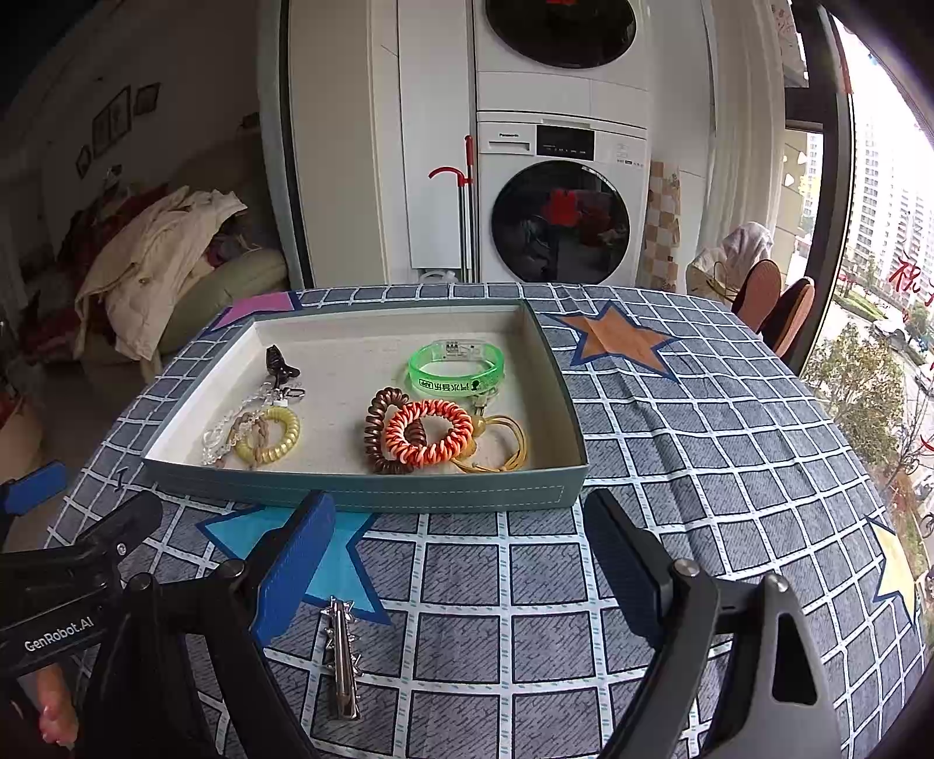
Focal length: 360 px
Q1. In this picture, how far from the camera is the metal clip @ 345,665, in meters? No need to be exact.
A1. Estimated at 0.12 meters.

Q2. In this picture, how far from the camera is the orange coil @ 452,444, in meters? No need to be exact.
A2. Estimated at 0.20 meters.

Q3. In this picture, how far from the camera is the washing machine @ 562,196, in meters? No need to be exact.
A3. Estimated at 1.05 meters.

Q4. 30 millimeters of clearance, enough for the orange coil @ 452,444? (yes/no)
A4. No

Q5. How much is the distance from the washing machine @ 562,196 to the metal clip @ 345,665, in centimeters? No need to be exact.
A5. The distance is about 129 centimeters.

